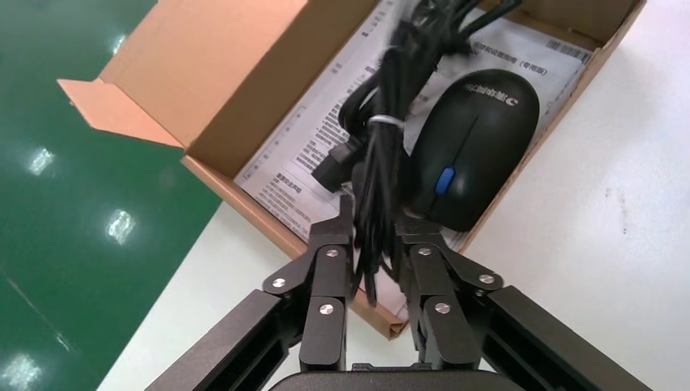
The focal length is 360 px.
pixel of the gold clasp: not found
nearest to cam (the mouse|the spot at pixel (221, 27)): the mouse
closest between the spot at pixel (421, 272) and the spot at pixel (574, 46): the spot at pixel (421, 272)
